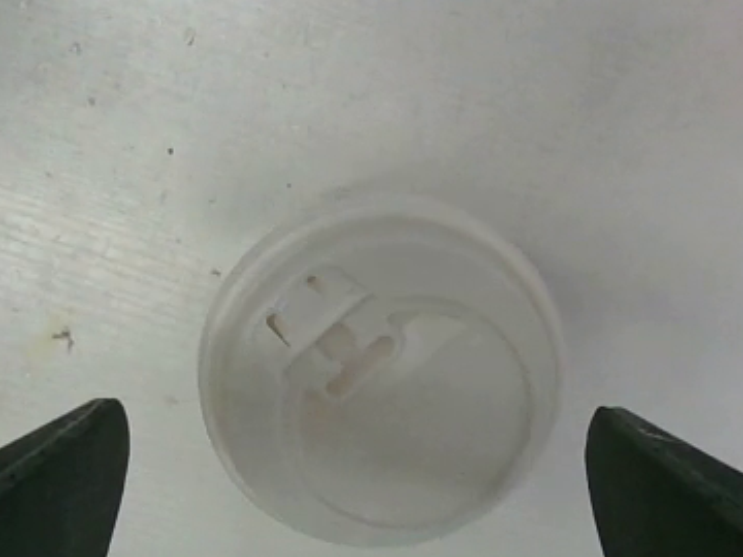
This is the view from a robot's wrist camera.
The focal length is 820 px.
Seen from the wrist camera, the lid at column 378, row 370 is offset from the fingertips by 5 mm right.
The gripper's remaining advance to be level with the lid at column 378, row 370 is 28 mm.
